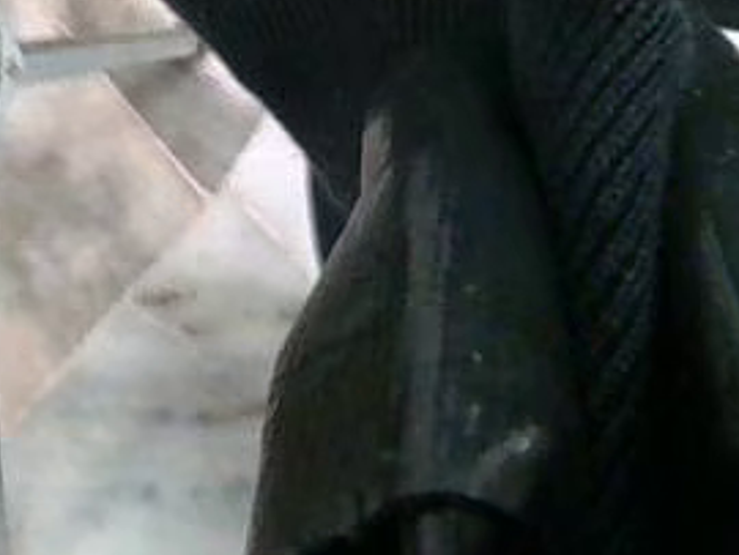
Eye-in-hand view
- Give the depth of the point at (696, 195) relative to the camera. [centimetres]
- 6.0 cm
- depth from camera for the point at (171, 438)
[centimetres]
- 75.5 cm
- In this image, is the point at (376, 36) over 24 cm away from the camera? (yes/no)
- no
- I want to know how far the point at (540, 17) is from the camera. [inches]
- 2.6 in
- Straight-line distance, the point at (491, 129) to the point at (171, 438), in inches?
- 28.0 in
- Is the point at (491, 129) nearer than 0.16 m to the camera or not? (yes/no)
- yes
